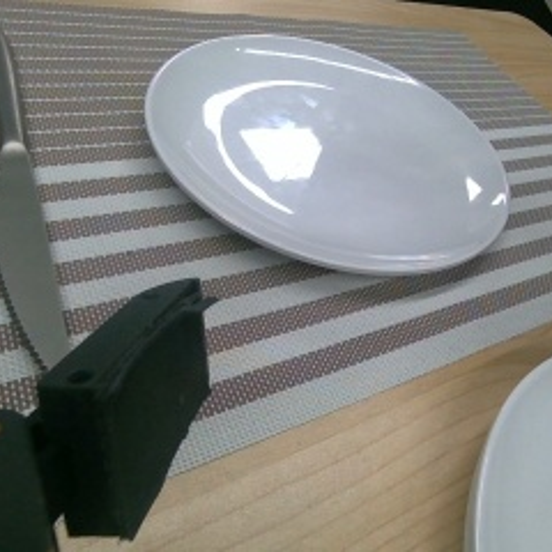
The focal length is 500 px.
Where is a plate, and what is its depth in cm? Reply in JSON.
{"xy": [313, 146], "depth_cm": 28.1}
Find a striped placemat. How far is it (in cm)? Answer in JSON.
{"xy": [323, 334], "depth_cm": 20.5}
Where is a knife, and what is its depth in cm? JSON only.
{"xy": [12, 219], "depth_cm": 19.0}
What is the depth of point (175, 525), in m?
0.146
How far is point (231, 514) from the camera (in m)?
0.152
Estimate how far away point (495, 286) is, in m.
0.257
